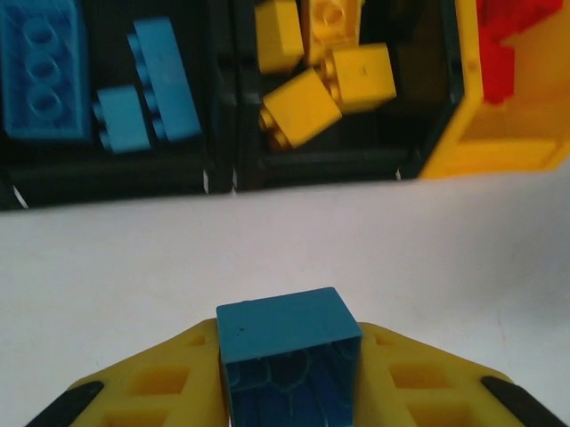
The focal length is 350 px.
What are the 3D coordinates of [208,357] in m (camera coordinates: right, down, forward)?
(-0.016, 0.030, 0.073)

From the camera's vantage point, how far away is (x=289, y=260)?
0.24 meters

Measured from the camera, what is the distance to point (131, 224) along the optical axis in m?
0.22

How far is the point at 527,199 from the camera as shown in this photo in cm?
29.3

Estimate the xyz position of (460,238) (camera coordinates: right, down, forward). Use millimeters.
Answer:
(139, 20, 275)

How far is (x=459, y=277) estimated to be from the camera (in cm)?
27.4

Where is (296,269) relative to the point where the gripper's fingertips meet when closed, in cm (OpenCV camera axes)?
(0.6, 0.4, 14.8)

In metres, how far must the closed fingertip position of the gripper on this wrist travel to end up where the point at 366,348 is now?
0.03

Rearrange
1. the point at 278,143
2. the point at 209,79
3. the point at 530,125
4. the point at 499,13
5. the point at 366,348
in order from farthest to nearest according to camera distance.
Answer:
the point at 530,125 → the point at 499,13 → the point at 278,143 → the point at 209,79 → the point at 366,348

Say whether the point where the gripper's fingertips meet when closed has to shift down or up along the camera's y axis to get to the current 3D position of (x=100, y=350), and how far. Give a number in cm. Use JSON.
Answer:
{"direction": "down", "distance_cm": 4.8}

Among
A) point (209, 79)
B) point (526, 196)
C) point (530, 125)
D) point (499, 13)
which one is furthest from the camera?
point (526, 196)

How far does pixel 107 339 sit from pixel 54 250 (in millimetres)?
62

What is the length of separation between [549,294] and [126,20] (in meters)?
0.38

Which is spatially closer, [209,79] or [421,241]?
[209,79]

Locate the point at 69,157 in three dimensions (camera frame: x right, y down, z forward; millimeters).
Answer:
(-113, -29, 182)

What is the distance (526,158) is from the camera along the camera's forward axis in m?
0.25

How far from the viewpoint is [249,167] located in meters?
0.19

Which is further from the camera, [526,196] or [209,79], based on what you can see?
[526,196]

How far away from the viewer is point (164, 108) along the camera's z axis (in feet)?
0.62

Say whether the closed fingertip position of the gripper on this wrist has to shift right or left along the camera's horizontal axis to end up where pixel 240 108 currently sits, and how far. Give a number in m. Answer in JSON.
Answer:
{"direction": "left", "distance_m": 0.022}

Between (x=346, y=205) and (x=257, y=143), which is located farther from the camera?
(x=346, y=205)

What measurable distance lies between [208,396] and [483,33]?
0.989 ft

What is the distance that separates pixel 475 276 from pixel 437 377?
24.4 cm

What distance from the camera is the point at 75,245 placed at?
20.8 centimetres

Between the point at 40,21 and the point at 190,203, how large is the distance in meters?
0.12

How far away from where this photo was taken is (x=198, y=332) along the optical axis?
8.5cm

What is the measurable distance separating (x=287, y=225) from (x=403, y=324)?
11.6 cm
